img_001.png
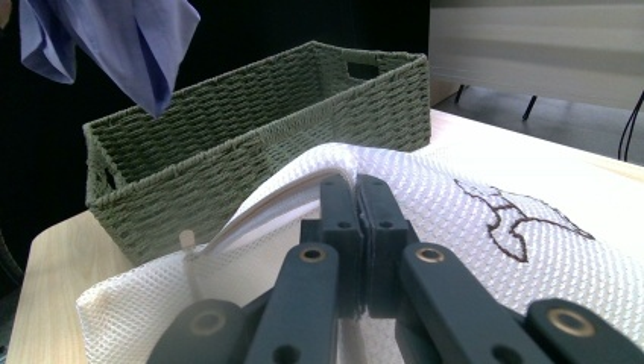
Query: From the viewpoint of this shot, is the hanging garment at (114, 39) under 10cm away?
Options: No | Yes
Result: No
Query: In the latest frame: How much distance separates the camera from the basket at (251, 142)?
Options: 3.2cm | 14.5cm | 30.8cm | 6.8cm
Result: 30.8cm
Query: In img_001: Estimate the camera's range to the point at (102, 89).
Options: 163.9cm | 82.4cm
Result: 82.4cm
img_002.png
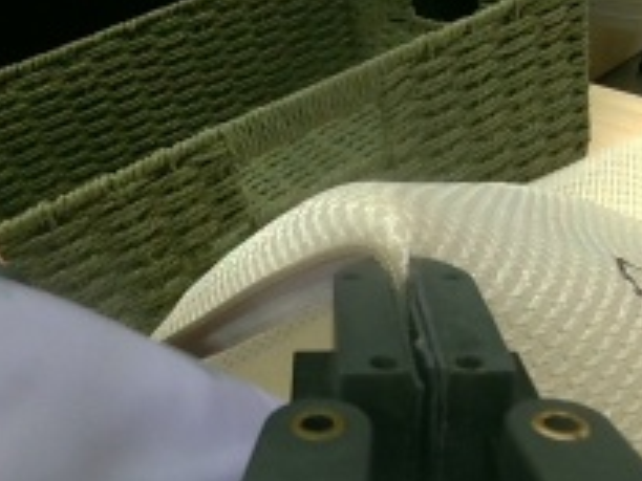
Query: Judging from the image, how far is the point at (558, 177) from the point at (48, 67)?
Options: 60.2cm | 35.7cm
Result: 35.7cm
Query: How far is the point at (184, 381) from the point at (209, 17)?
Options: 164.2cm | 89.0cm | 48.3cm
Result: 48.3cm
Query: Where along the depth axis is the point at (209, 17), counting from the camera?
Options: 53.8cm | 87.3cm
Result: 53.8cm
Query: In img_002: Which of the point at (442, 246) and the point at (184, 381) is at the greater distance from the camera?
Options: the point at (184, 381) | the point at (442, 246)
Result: the point at (442, 246)
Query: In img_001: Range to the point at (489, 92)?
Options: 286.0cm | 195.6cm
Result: 195.6cm
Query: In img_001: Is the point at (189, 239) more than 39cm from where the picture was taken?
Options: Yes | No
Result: No
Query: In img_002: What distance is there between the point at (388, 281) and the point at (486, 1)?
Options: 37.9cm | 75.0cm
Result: 37.9cm
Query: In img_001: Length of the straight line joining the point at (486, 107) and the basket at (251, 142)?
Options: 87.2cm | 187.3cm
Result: 187.3cm
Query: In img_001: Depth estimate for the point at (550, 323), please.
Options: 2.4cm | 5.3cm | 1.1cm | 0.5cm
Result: 5.3cm
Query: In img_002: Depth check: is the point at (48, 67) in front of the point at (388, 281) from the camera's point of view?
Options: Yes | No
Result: No
